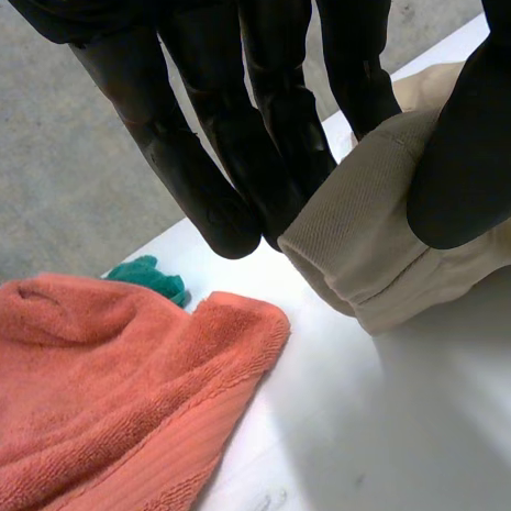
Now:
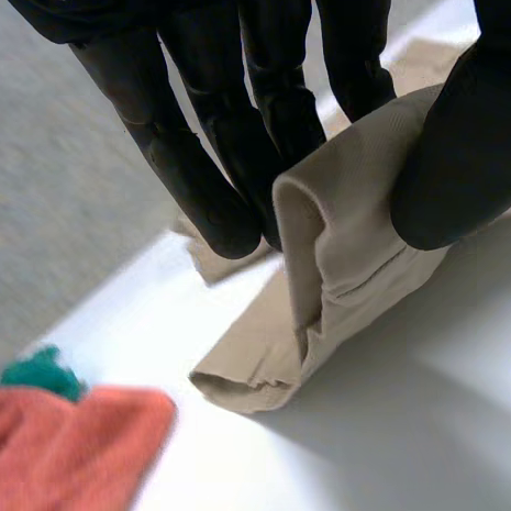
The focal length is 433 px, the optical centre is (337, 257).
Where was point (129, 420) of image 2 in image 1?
[247, 326]
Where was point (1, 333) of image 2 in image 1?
[106, 239]
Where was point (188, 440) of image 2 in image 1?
[309, 353]
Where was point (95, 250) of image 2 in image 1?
hidden
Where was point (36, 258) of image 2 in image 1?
[143, 172]
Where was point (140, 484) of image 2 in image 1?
[257, 387]
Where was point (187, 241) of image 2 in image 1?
hidden
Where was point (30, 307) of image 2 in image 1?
[133, 218]
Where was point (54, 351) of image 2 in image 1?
[154, 261]
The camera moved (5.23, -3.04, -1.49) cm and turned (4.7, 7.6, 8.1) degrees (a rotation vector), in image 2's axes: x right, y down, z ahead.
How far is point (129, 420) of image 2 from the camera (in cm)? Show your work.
In image 1: (247, 326)
Lens distortion: small
Without the rotation = (247, 326) rotated by (-4.7, -7.6, -8.1) degrees = (197, 383)
Parallax in x = 197 - 129 = 68 px
Pixels from centre = 197 - 337 = -140 px
Depth = (focal length × move right - pixels from centre × move ahead) / parallax = (433 × 5.23 - (-140) × (-1.49)) / 68 = (2264.59 - 208.6) / 68 = 2055.99 / 68 = 30.2 cm
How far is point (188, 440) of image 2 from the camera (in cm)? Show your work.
In image 1: (309, 353)
Lens distortion: small
Without the rotation = (309, 353) rotated by (-4.7, -7.6, -8.1) degrees = (266, 400)
Parallax in x = 266 - 188 = 78 px
Pixels from centre = 266 - 337 = -71 px
Depth = (focal length × move right - pixels from centre × move ahead) / parallax = (433 × 5.23 - (-71) × (-1.49)) / 78 = (2264.59 - 105.79) / 78 = 2158.8 / 78 = 27.7 cm
